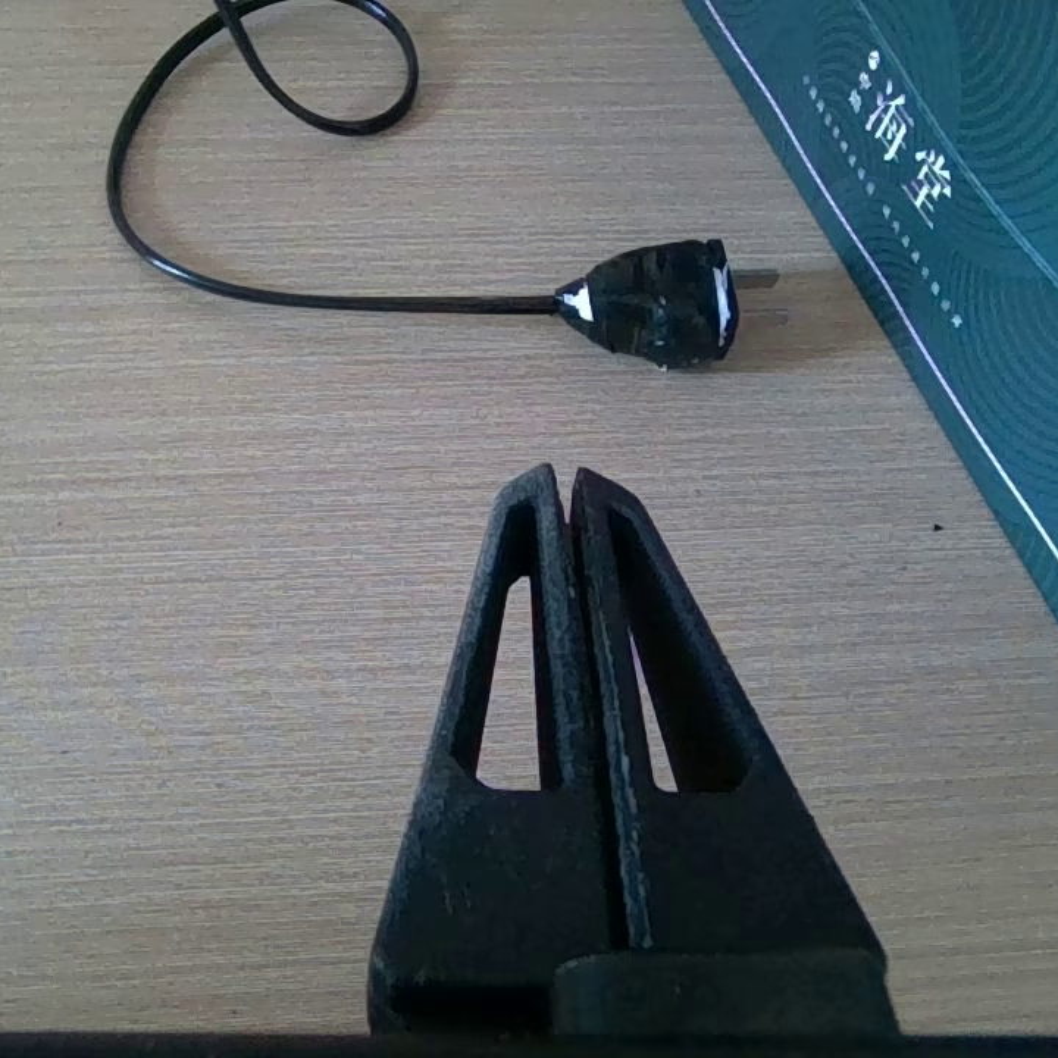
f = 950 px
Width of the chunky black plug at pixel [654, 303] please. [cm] 3.1 cm
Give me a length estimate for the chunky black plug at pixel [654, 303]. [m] 0.046 m
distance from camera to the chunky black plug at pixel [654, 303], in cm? 25.3 cm
